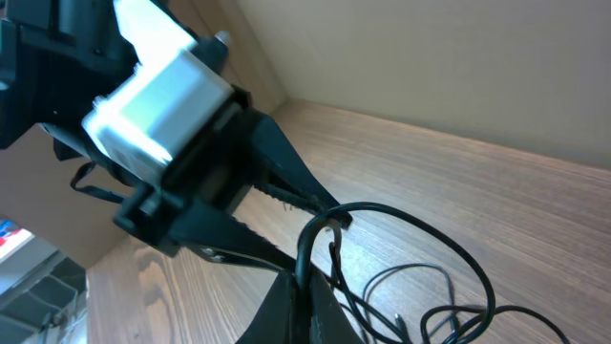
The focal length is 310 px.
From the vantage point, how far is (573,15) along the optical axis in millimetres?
334

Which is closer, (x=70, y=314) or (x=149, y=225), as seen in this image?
(x=149, y=225)

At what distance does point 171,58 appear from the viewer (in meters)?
0.112

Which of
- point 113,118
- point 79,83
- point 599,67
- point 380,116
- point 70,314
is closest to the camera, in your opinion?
point 113,118

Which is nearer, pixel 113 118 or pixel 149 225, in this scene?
pixel 113 118

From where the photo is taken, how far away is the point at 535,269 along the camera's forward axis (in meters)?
0.365

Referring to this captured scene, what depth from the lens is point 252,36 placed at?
2.978 ft

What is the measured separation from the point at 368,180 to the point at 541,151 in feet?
0.911

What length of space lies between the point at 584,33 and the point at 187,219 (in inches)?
17.61

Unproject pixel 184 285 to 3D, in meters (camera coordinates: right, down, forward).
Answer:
(-0.239, 0.231, 0.627)

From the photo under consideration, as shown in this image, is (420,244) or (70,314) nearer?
(420,244)

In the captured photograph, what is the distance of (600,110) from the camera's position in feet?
1.241

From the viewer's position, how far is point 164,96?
108 millimetres

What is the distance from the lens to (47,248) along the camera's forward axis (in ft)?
6.282

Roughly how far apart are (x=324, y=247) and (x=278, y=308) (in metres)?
0.475

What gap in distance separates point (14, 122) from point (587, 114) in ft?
1.873

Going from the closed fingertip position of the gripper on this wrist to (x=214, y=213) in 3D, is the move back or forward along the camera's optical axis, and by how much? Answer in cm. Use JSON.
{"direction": "forward", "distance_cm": 5.7}

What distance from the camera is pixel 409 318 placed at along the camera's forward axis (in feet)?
1.285

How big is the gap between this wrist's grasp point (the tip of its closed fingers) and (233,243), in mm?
64

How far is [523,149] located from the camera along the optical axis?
19.31 inches

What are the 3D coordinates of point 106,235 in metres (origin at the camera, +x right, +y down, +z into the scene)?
(-0.541, 0.177, 0.848)

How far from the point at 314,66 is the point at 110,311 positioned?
29.41 inches

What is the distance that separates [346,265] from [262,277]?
0.158 meters

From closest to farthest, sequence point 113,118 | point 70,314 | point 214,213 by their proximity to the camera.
point 113,118, point 214,213, point 70,314

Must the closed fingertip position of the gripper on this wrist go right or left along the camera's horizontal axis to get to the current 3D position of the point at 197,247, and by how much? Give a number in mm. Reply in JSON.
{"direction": "left", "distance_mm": 53}

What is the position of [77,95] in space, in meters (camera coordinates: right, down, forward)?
(-0.129, -0.044, 0.176)

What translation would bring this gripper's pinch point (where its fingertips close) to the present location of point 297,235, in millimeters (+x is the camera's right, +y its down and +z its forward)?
(-9, 85, 486)
